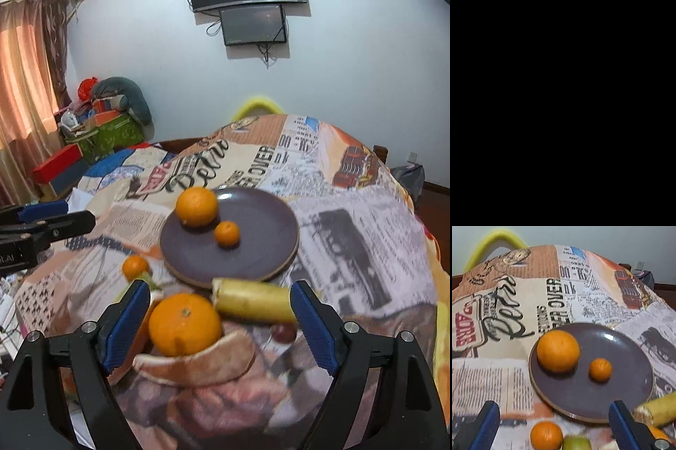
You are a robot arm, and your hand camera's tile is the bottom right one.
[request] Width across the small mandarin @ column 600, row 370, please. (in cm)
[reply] 3.5
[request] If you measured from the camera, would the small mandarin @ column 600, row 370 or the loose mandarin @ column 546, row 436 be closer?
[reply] loose mandarin
